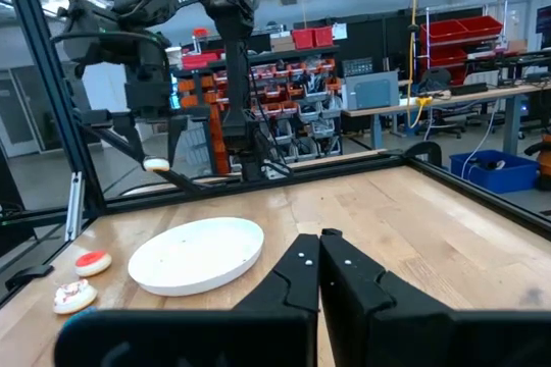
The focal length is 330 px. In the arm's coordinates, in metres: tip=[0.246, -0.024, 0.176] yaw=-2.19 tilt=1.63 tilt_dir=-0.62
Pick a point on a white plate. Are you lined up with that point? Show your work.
White plate: at (205, 251)
Going straight down, the gripper lands: below the picture
Gap right in the picture ≈ -0.157 m
Gap up in the picture ≈ 0.343 m
Picture right, in the arm's axes = (cos(yaw), sin(yaw)) = (cos(-2.19), sin(-2.19)) = (-0.580, -0.814)
Picture up, in the arm's axes = (-sin(yaw), cos(yaw)) = (0.814, -0.580)
Move = gap right * picture right + gap up * picture up = -0.157 * (-0.580, -0.814) + 0.343 * (0.814, -0.580) = (0.370, -0.071) m
New position = tip + move = (0.246, -0.024) + (0.370, -0.071) = (0.616, -0.095) m
Distance to move = sqrt(0.370^2 + (-0.071)^2) = 0.377 m
Lined up (within 0.02 m)? 0.377 >= 0.02, so no
